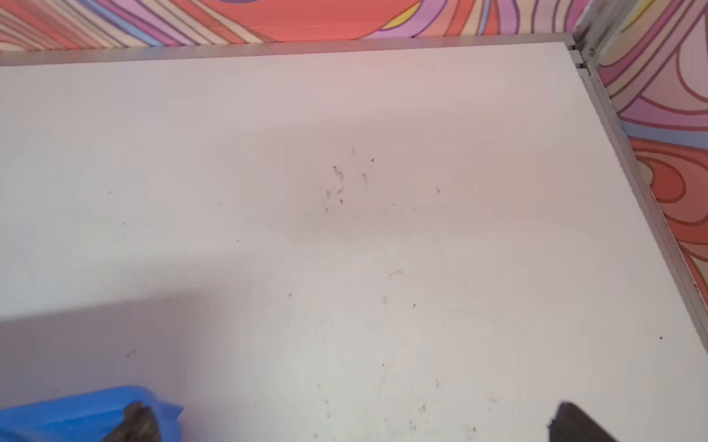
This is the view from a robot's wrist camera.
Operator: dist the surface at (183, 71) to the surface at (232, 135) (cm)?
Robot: Around 10.3 cm.
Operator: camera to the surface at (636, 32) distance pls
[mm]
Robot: That's 463 mm.
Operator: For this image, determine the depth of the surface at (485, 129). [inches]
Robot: Its depth is about 16.9 in.
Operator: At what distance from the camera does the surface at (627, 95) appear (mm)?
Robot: Around 488 mm.
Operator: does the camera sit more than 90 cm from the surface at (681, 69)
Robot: No
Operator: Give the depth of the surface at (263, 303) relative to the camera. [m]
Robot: The surface at (263, 303) sits about 0.346 m away.
